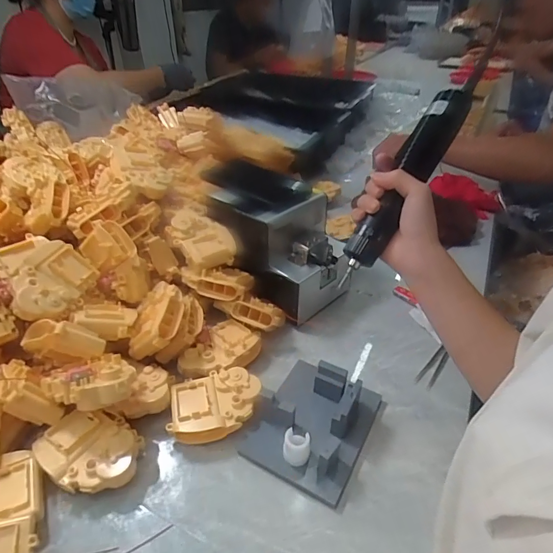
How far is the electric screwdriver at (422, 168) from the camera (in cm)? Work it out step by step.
Edge pixels: (468, 81), (338, 288)
Actual size across the view ≈ 24.3 cm
Size in the image = √((468 - 338)² + (288 - 81)²) = 244 px
Focal length ≈ 400 px
Depth = focal length · actual size / size in the image = 400 · 24.3 / 244 = 39.8 cm
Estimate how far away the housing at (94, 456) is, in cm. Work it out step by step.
Edge pixels: (32, 445), (143, 445)
Actual size across the view ≈ 11.0 cm
Size in the image = 143 - 32 = 111 px
Depth = focal length · actual size / size in the image = 400 · 11.0 / 111 = 39.6 cm
